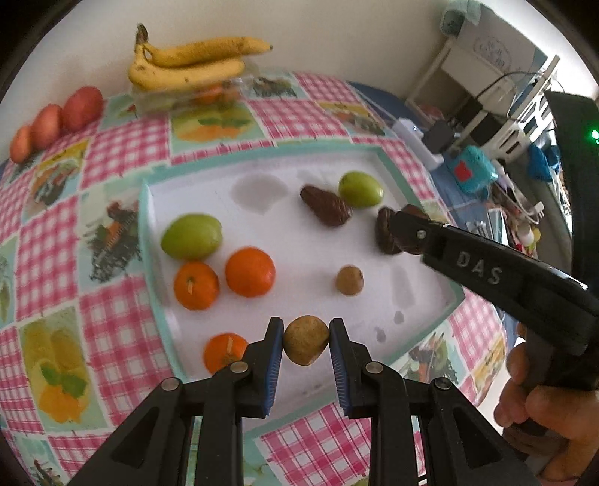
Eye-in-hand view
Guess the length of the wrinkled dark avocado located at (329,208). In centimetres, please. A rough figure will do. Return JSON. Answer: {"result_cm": 5}
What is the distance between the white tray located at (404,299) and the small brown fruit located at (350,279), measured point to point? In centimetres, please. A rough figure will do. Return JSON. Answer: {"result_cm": 8}
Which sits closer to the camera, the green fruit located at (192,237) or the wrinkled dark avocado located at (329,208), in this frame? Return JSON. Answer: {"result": "green fruit"}
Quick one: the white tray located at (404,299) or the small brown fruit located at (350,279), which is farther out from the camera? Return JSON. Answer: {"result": "white tray"}
